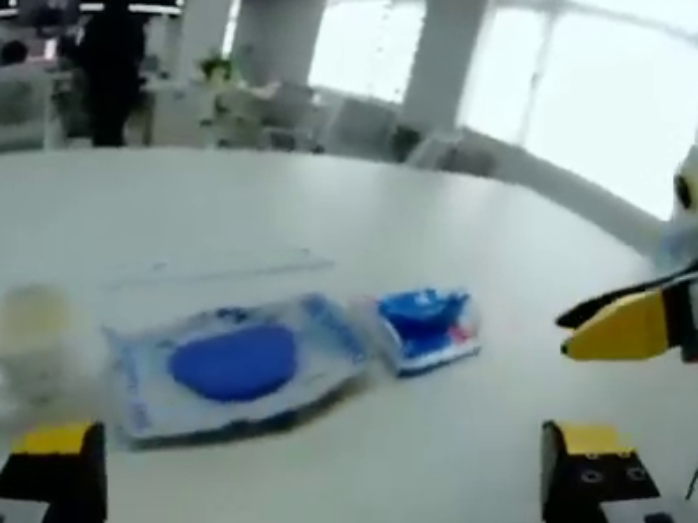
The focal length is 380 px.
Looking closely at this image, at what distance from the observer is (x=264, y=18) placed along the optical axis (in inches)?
202.51

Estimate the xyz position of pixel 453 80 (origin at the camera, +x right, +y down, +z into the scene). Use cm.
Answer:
(84.9, -143.3, 266.4)

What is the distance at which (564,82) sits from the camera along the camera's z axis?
1.947m

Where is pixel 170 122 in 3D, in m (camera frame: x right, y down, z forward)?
(-1.367, -1.090, 2.540)

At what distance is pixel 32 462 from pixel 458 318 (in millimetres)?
415

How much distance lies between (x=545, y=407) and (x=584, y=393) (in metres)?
0.086

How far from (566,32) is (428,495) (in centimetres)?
271.6

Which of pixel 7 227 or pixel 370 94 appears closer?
pixel 7 227

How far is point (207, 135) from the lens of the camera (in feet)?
9.174

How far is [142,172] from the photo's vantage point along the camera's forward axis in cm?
64.7

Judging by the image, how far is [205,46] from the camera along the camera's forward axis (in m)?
4.603

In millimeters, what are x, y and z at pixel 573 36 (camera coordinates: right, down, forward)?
(1500, -1464, 1802)

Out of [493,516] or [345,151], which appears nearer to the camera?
[493,516]

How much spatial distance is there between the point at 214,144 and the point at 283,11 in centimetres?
336.1

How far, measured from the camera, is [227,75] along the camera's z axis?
2.871 m

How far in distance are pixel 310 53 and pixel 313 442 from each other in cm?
484.6

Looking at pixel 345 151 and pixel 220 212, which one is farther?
pixel 345 151

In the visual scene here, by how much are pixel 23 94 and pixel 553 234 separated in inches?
103.06

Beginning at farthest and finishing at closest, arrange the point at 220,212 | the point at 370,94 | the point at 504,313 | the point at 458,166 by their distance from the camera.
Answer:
the point at 370,94 → the point at 458,166 → the point at 220,212 → the point at 504,313

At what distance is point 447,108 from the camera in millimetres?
2741

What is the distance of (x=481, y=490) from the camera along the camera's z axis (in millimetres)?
233

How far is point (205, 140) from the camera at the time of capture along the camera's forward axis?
2.779 metres

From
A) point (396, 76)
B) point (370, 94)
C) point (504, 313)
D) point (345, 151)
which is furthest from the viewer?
point (370, 94)
